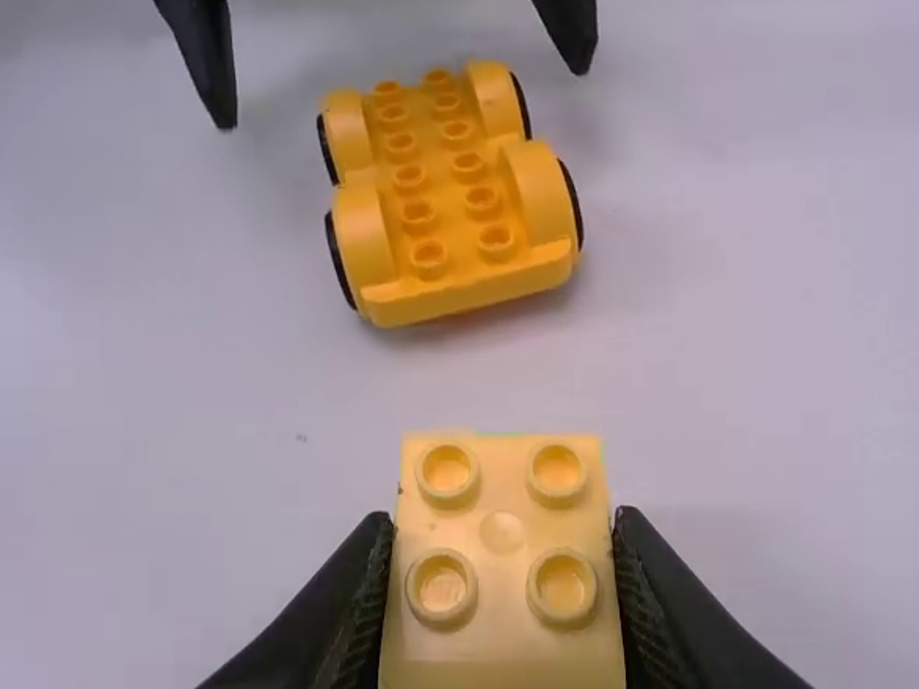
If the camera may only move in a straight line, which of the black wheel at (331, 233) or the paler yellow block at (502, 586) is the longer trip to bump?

The black wheel.

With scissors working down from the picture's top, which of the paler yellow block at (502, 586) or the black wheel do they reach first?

The black wheel.

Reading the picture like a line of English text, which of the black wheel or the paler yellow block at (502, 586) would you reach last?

The paler yellow block.

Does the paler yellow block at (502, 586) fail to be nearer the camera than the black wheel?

No.

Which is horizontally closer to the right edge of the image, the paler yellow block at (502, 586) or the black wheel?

The paler yellow block.

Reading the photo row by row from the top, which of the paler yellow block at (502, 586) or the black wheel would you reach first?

The black wheel.

